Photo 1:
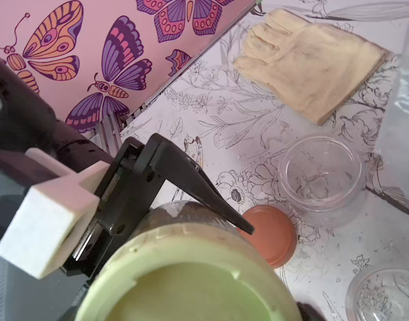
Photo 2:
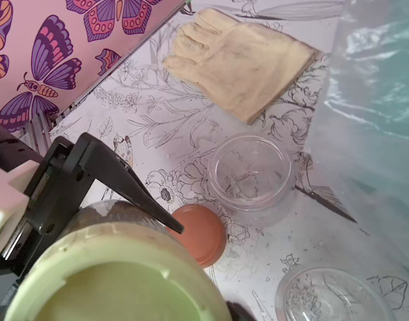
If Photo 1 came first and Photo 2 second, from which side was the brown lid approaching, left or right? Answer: right
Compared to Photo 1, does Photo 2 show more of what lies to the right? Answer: yes
